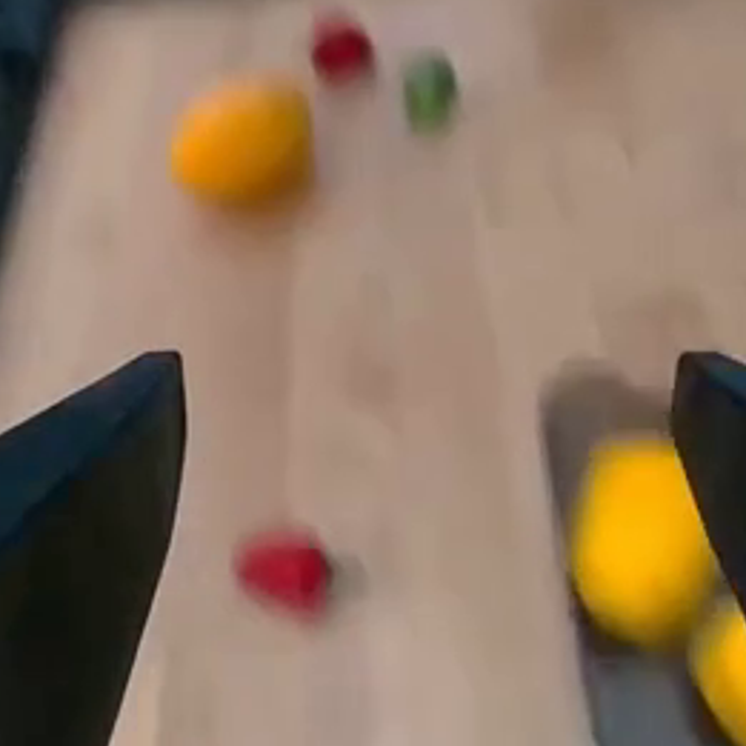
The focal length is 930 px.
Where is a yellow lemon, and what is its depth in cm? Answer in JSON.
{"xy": [644, 570], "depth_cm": 30.5}
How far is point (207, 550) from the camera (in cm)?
37.5
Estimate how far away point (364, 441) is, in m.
0.396
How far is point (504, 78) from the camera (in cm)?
52.5
